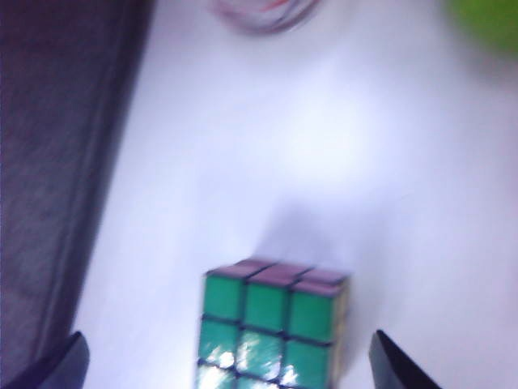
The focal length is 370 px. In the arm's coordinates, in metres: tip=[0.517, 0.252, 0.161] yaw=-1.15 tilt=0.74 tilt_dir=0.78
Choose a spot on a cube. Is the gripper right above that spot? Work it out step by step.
Cube: pixel (274, 328)
Going straight down, the gripper lands at: (287, 302)
Error right in the image ≈ -0.006 m
Error up in the image ≈ -0.011 m
Image right, in the arm's axes = (cos(yaw), sin(yaw)) = (cos(-1.15), sin(-1.15)) = (0.408, -0.913)
Image up, in the arm's axes = (-sin(yaw), cos(yaw)) = (0.913, 0.408)
Move = error right × image right + error up × image up = -0.006 × (0.408, -0.913) + (-0.011) × (0.913, 0.408) = (-0.012, 0.001) m
New position = tip + move = (0.517, 0.252) + (-0.012, 0.001) = (0.505, 0.253) m
Distance to move = √((-0.012)² + 0.001²) = 0.012 m
Lined up (within 0.02 m)? 0.012 < 0.02, so yes
